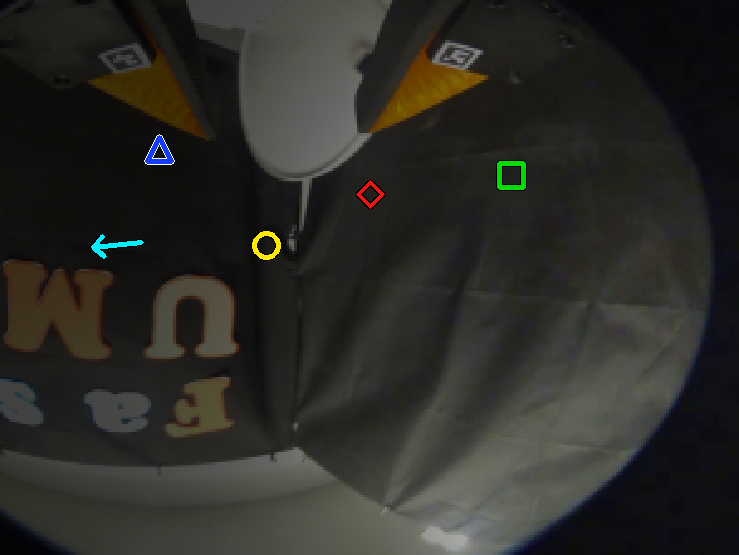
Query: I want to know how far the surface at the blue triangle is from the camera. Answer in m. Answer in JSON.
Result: {"estimate_m": 0.718}
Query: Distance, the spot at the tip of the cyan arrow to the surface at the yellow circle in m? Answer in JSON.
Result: {"estimate_m": 0.696}
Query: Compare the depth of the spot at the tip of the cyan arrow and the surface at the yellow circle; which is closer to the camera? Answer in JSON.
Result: {"estimate": "spot at the tip of the cyan arrow"}
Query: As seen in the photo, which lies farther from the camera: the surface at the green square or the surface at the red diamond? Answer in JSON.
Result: {"estimate": "surface at the red diamond"}
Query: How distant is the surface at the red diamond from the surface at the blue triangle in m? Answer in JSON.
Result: {"estimate_m": 0.796}
